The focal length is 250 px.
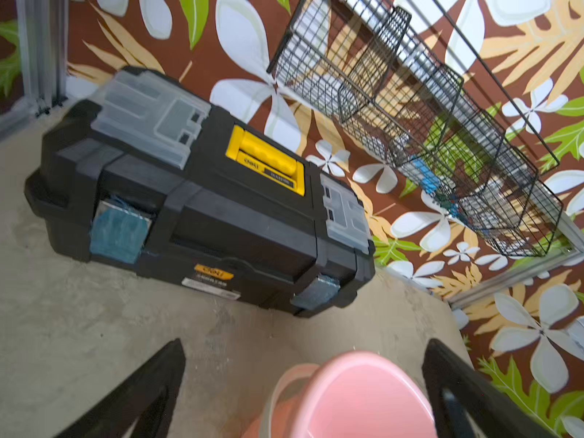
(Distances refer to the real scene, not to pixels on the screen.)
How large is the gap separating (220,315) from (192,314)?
0.132 feet

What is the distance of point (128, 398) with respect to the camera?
0.229 feet

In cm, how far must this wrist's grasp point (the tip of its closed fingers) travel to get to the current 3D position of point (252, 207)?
20.7

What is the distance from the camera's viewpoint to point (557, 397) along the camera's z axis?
1.903ft

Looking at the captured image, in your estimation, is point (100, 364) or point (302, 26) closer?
point (100, 364)

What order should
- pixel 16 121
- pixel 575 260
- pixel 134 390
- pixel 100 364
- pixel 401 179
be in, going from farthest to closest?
1. pixel 575 260
2. pixel 401 179
3. pixel 16 121
4. pixel 100 364
5. pixel 134 390

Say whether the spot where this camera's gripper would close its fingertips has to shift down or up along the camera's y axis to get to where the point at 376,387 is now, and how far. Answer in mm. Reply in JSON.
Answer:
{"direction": "down", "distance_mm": 123}

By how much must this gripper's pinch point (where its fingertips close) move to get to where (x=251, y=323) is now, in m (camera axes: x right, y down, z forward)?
(-0.071, 0.108, 0.308)

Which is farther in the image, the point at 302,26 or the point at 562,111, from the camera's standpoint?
the point at 562,111

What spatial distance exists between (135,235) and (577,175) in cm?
83.6

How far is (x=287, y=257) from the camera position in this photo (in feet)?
1.032

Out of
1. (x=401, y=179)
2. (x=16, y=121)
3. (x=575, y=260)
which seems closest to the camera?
(x=16, y=121)

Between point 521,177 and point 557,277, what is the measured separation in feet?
1.383

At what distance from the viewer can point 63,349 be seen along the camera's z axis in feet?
0.905

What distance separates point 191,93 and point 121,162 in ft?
0.493

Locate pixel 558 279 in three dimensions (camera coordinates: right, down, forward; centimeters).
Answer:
(77.1, 16.2, 66.1)

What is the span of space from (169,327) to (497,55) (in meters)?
0.619

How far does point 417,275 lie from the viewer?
0.794 m

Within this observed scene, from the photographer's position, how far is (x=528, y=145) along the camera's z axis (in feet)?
1.506

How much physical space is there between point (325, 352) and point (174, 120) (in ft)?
1.372

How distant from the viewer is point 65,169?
22.1 cm

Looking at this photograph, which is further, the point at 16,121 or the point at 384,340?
the point at 384,340

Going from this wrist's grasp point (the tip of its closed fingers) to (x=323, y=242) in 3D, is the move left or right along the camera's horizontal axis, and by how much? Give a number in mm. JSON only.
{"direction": "right", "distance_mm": 37}

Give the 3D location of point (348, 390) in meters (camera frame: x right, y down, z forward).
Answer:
(0.060, 0.170, 0.258)

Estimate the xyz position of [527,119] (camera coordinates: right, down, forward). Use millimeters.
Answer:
(440, -173, 428)

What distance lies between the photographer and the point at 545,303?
665 millimetres

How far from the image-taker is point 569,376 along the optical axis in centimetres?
57.4
